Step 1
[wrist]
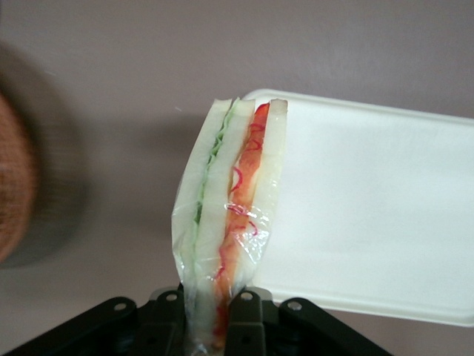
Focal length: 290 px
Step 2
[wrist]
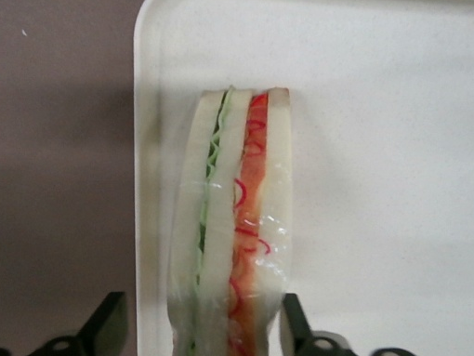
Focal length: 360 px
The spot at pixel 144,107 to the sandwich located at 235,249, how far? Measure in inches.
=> 4.1
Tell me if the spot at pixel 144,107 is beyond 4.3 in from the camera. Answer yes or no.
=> yes
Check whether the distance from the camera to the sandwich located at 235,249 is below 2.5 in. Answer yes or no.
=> no
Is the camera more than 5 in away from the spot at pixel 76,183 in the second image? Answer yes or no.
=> yes
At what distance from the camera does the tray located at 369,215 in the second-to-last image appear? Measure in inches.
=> 14.2
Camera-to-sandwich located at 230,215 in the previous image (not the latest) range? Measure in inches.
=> 5.1
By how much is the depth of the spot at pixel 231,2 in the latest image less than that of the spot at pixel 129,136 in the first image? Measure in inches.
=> 6.2
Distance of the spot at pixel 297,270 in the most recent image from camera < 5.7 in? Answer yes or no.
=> no
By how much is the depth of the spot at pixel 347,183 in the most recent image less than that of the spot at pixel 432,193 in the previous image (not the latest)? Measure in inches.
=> 5.6
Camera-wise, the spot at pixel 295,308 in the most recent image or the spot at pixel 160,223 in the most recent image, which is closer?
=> spot at pixel 295,308 in the most recent image
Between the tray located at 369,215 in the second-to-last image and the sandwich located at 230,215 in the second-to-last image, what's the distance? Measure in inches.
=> 11.3
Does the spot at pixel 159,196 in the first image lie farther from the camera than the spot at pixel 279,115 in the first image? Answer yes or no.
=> yes
